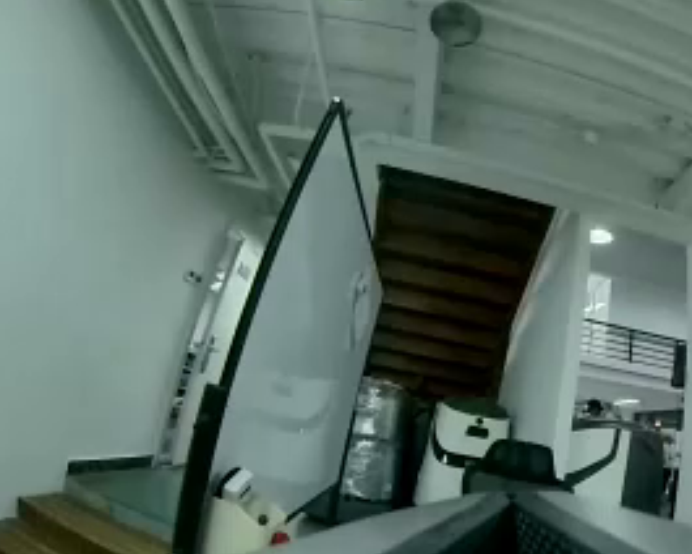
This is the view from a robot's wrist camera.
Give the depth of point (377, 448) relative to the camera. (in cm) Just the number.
261
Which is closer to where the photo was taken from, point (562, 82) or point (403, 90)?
point (562, 82)
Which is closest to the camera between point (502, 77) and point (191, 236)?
point (502, 77)
